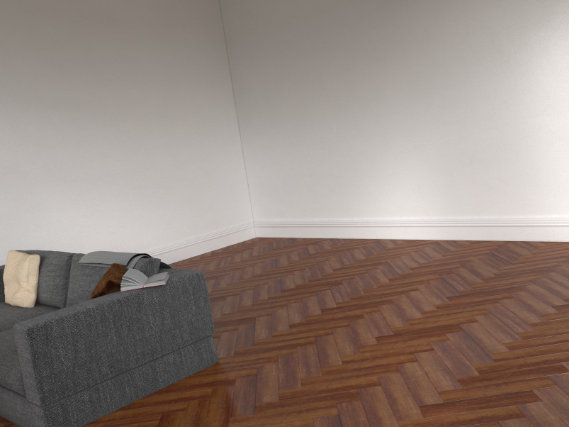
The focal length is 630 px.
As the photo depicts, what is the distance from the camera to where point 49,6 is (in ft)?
23.3

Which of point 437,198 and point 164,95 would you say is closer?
point 437,198

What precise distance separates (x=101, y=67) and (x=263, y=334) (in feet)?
14.5

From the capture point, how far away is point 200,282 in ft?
13.7

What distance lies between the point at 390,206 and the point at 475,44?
2.10 metres

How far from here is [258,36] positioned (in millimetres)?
8535

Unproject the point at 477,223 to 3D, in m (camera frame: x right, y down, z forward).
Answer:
(2.07, 0.11, 6.83)

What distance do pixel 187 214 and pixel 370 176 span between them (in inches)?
99.2

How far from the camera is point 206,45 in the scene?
8.75 meters

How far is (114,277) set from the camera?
13.2 ft

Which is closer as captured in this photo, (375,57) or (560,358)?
(560,358)

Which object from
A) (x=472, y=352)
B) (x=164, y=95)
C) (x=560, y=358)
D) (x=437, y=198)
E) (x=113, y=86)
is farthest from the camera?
(x=164, y=95)

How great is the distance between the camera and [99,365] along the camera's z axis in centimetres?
363

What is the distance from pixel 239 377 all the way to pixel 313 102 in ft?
16.0

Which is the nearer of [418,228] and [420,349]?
[420,349]

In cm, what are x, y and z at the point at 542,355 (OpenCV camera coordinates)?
(147, 80, 362)

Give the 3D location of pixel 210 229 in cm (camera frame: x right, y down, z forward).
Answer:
(-104, 22, 873)

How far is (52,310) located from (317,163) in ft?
14.1

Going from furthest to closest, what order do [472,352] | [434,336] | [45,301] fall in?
[45,301] → [434,336] → [472,352]

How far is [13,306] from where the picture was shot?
5.20 metres

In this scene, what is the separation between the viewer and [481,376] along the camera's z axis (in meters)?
3.45

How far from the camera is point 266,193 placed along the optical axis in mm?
9031

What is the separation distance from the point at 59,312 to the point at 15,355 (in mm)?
508
